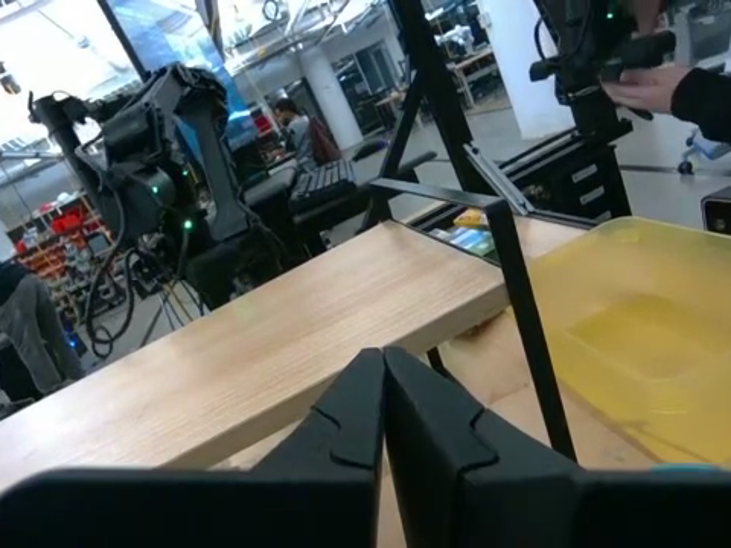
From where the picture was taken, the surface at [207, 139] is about 734 mm away.
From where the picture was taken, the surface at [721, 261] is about 330 mm away.
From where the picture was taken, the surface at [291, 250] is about 1103 mm away.
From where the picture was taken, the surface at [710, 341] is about 342 mm away.
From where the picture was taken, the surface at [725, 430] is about 268 mm away.
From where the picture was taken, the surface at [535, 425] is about 339 mm away.
